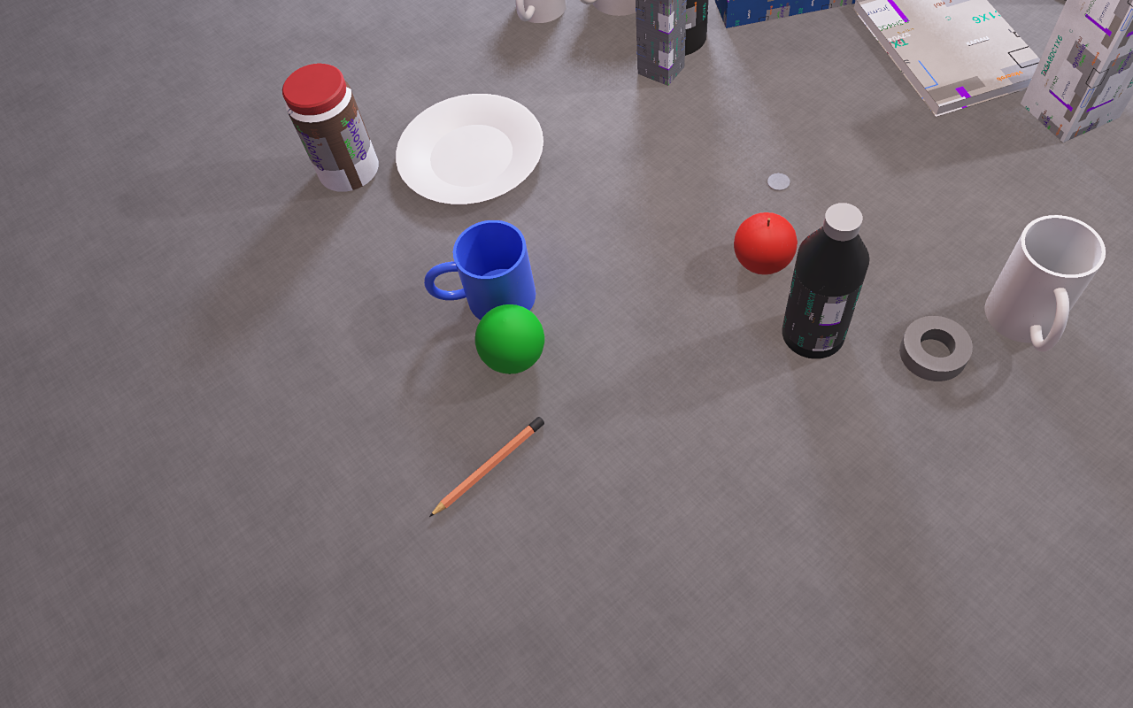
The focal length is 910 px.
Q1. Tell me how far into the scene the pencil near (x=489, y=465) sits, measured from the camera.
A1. Approximately 853 mm

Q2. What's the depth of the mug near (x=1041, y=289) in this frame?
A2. Approximately 811 mm

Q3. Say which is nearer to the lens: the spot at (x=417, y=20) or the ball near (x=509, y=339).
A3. The ball near (x=509, y=339)

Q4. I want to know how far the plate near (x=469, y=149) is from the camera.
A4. Approximately 1072 mm

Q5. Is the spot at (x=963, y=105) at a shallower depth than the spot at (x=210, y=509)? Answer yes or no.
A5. No

